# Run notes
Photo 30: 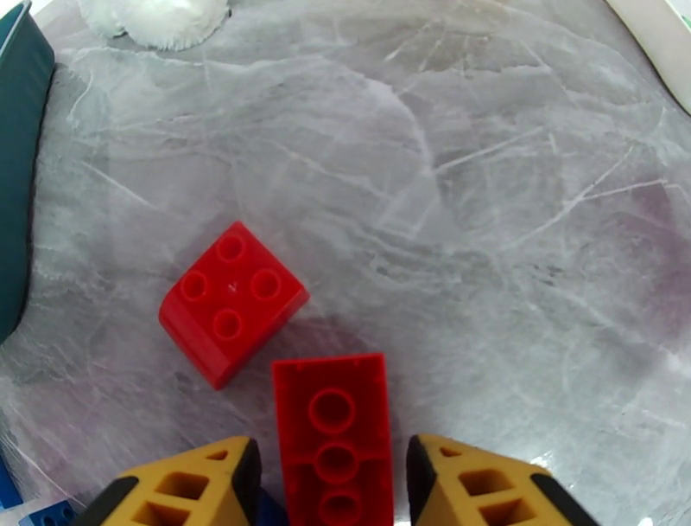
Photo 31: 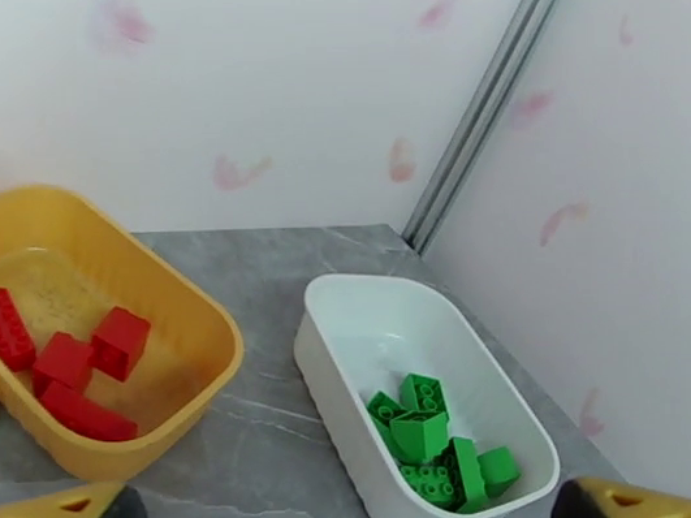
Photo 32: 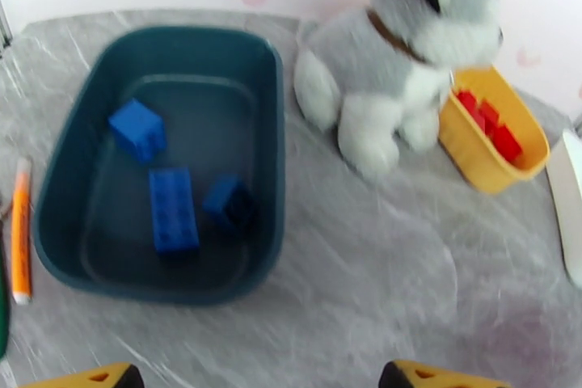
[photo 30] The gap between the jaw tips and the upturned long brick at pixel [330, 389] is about 1.7 centimeters.
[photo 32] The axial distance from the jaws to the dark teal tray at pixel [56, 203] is 12.7 centimeters.
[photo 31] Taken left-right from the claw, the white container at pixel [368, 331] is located 1.5 centimeters right.
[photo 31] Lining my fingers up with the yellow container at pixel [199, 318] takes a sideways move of 11.2 centimeters left.
